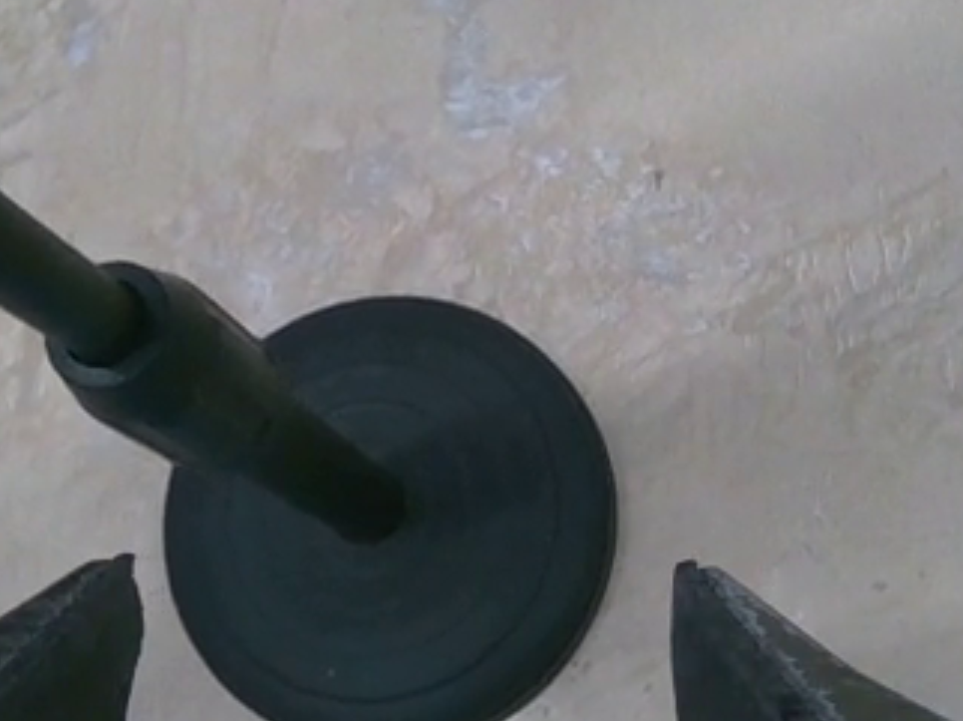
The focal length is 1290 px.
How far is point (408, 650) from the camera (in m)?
0.292
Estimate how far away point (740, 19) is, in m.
0.335
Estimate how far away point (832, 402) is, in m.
0.303
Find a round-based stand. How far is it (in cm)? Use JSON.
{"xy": [384, 641], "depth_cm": 29.3}
